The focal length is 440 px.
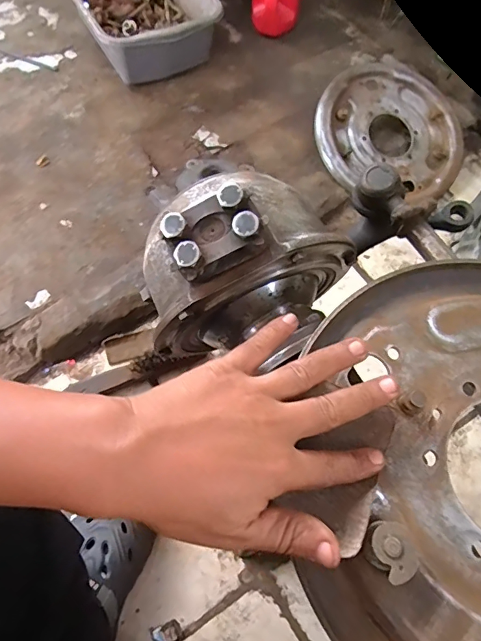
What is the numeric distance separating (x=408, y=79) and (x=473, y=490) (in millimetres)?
732

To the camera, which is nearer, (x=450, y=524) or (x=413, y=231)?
(x=450, y=524)

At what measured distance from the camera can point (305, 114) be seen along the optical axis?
35.29 inches

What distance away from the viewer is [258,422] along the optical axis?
0.24m

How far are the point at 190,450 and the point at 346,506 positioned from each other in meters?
0.11

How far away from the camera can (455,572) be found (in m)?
0.26

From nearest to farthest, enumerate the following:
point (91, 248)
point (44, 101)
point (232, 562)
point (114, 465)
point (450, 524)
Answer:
point (114, 465)
point (450, 524)
point (232, 562)
point (91, 248)
point (44, 101)

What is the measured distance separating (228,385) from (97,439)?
0.08 m

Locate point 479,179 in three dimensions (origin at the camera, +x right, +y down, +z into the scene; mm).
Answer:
(467, -276, 866)

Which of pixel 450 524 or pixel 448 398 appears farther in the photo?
pixel 448 398

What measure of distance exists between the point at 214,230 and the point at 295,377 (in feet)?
0.39

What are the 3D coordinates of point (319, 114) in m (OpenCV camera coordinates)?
(0.144, -0.377, 0.808)

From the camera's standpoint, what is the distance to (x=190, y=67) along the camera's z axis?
90.1cm

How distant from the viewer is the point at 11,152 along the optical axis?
82.4 centimetres

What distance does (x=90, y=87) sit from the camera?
0.89 meters

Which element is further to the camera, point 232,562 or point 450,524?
point 232,562

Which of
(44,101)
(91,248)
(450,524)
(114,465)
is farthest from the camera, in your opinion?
(44,101)

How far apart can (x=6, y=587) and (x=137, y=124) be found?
785 mm

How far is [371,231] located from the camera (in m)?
0.45

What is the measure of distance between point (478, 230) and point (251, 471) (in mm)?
685

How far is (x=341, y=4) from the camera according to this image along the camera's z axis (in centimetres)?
101.8

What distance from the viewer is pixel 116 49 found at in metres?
0.81

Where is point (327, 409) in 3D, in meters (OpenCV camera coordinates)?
(0.052, 0.052, 0.261)
